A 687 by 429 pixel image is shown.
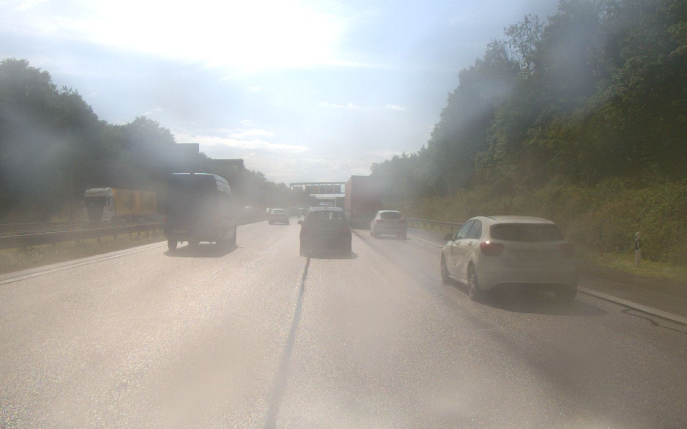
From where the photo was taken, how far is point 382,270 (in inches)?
661

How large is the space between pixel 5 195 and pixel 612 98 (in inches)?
2626

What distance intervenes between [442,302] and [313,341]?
3.86 m

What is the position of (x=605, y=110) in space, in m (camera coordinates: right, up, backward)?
(12.66, 4.80, -32.09)

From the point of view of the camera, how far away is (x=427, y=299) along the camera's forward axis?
11558mm

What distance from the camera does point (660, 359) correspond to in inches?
278

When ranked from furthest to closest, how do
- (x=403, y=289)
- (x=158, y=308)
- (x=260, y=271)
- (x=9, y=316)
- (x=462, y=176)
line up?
(x=462, y=176) → (x=260, y=271) → (x=403, y=289) → (x=158, y=308) → (x=9, y=316)

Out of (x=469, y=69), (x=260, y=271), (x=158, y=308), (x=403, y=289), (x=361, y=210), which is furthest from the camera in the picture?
(x=469, y=69)

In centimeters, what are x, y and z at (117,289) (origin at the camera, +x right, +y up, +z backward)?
(-424, -134, -1238)

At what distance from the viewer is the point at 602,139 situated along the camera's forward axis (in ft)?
120

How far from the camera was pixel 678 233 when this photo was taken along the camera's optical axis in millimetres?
22092

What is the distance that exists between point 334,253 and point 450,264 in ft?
33.4

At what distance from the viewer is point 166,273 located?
1570cm

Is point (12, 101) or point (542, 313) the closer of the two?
point (542, 313)

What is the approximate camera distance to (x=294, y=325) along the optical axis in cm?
872

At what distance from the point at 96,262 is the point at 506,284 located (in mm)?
12058

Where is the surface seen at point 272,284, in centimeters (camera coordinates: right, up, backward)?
(-145, -138, -1359)

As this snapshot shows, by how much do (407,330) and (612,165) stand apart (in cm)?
3218

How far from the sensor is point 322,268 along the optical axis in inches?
683

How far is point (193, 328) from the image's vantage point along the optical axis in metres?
8.53

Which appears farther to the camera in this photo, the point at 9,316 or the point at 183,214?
the point at 183,214

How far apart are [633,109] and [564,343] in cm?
2972

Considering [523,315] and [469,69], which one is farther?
[469,69]
